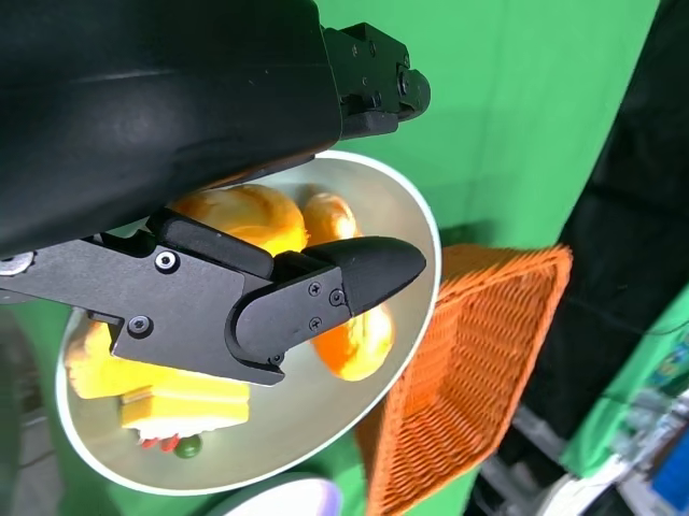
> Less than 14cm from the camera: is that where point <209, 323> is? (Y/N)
Y
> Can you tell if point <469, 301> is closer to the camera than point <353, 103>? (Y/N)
N
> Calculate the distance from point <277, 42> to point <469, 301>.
~36.1cm
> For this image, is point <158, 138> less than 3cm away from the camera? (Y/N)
N
